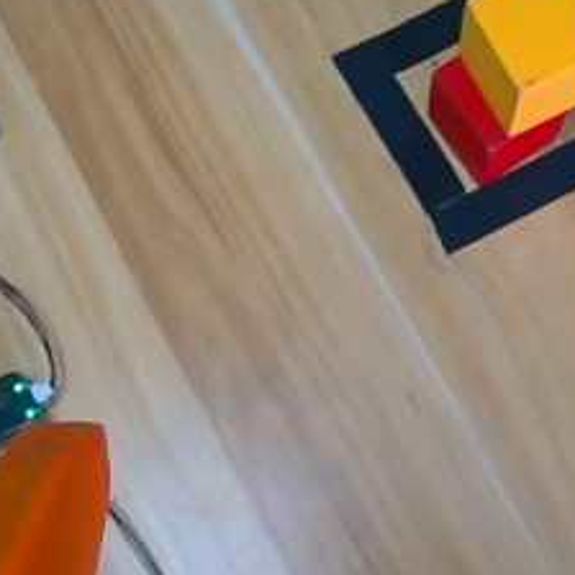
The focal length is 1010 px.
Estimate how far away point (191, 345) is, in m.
0.42
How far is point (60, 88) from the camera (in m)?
0.43
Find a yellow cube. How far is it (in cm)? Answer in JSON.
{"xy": [540, 44], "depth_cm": 34.9}
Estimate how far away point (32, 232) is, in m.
0.42
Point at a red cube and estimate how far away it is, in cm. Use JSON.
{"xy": [458, 109], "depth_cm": 39.1}
